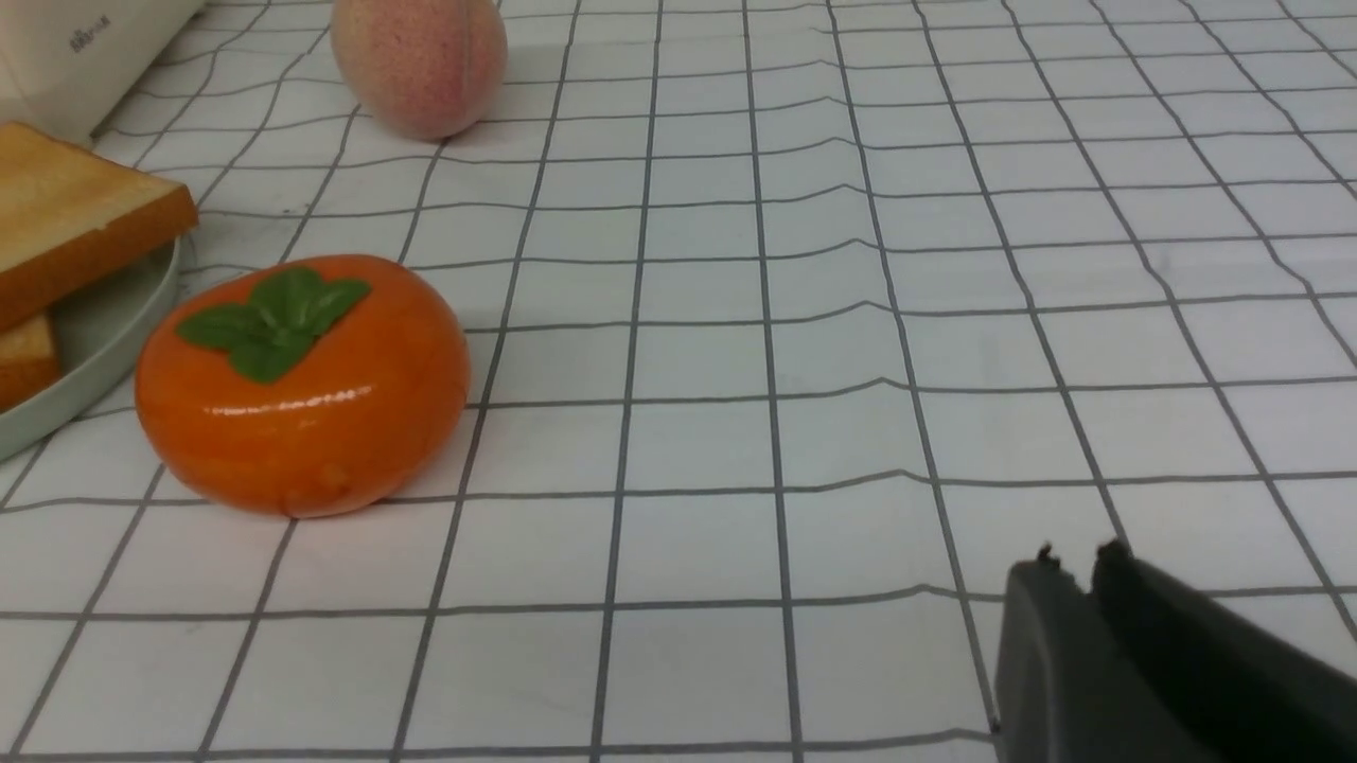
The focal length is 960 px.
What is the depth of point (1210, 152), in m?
0.40
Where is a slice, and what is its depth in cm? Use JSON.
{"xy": [30, 367], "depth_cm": 31.1}
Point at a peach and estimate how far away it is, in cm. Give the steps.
Location: (421, 49)
Edge pixels: (339, 70), (504, 70)
Apparent size = 504 - 339 = 165 px
True size ≈ 6.9 cm
Depth = focal length * true size / apparent size = 960 * 6.9 / 165 = 40.1 cm
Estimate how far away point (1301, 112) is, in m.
0.42
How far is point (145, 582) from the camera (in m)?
0.27
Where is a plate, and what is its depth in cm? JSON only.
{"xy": [106, 319], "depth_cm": 34.8}
